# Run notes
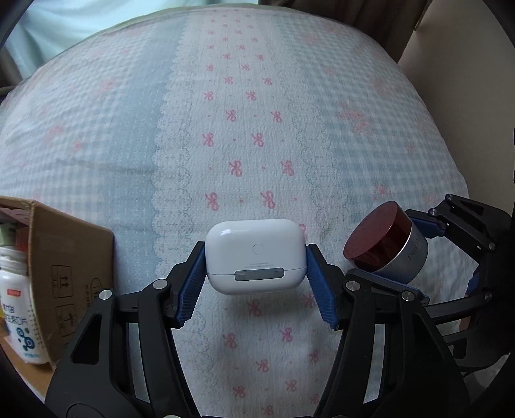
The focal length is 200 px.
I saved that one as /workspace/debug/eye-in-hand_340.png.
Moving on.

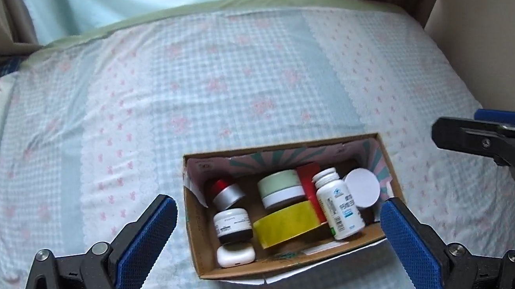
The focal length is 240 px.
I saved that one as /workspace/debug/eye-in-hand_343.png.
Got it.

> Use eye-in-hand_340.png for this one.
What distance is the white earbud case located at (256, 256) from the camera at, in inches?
Approximately 4.0 inches
